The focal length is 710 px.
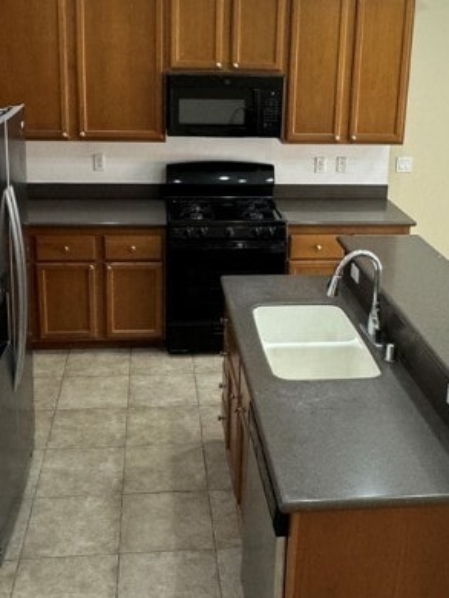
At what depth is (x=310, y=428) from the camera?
2208 mm

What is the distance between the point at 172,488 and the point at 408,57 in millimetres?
2937

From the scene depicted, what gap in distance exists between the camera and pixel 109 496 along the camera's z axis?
11.0 ft

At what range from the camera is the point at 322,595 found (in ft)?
6.74

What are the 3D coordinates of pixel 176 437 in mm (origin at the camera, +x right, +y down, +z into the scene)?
(-241, 703, 3777)

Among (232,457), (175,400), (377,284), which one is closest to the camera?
(377,284)

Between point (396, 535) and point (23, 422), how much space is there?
1.88 m

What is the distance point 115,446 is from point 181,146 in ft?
6.81

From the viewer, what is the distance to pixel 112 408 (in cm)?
405

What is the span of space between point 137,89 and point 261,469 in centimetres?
284

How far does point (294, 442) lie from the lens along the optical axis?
2136 millimetres

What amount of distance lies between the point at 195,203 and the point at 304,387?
93.5 inches

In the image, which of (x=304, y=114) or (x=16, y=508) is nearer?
(x=16, y=508)

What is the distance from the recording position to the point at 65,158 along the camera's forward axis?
471cm

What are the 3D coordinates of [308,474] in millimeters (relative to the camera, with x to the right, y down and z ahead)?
(231, 472, 1995)

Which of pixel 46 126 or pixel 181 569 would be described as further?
pixel 46 126

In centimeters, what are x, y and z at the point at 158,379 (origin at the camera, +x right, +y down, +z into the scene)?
(-39, 47, 436)

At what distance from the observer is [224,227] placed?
14.2 feet

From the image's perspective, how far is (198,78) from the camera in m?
4.30

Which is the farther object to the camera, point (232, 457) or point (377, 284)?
point (232, 457)

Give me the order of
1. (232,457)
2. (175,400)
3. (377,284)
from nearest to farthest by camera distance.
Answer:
(377,284)
(232,457)
(175,400)

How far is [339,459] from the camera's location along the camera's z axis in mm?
2069

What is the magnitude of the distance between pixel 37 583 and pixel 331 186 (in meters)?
3.15
